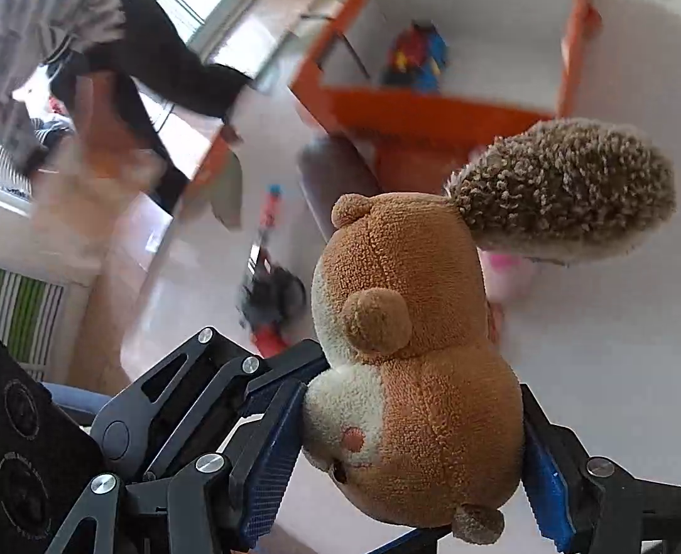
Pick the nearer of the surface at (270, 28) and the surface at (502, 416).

The surface at (502, 416) is closer to the camera.

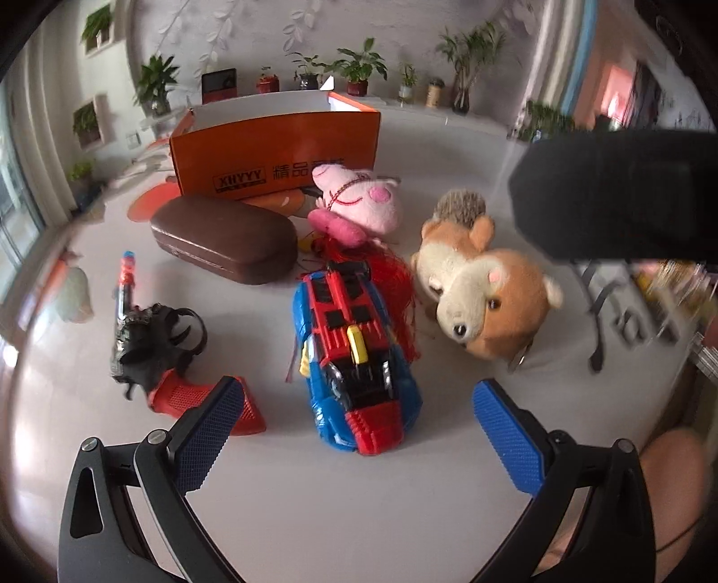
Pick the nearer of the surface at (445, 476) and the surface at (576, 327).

The surface at (445, 476) is closer to the camera.

